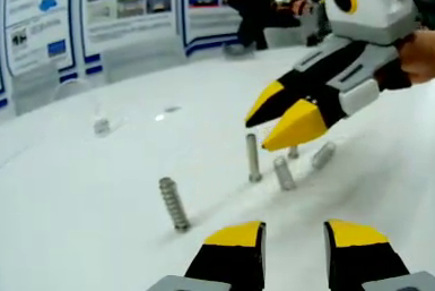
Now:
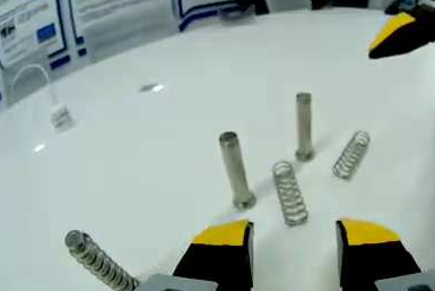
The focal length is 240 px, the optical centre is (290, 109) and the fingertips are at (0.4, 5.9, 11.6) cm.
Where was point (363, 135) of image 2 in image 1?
[331, 144]
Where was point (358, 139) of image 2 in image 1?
[329, 147]
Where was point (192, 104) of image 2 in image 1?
[210, 126]
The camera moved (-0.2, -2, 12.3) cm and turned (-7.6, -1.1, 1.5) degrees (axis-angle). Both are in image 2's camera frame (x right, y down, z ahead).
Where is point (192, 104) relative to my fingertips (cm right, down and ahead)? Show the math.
In image 1: (210, 126)
Lens distortion: too large to triangulate
Estimated depth: about 30.5 cm
Right of the camera: about -13.1 cm
Down from the camera: about -0.6 cm
From the fingertips = (right, down, depth) - fingertips = (-13.1, -0.6, 30.5) - (0.4, 5.9, 11.6) = (-13.5, -6.5, 18.9) cm
Between the fingers? no
